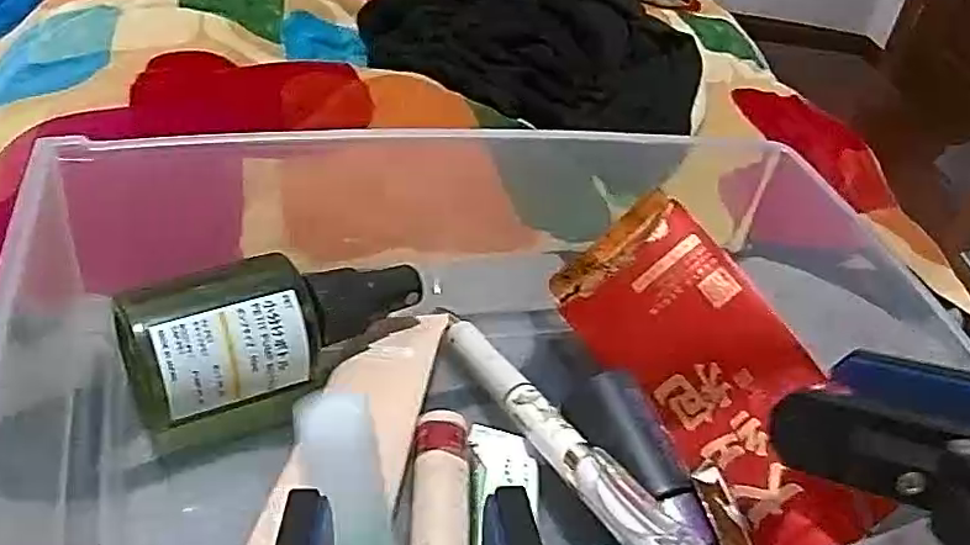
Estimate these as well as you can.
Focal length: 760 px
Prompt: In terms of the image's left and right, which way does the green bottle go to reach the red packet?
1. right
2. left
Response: 1. right

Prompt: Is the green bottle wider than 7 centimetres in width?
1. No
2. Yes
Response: 1. No

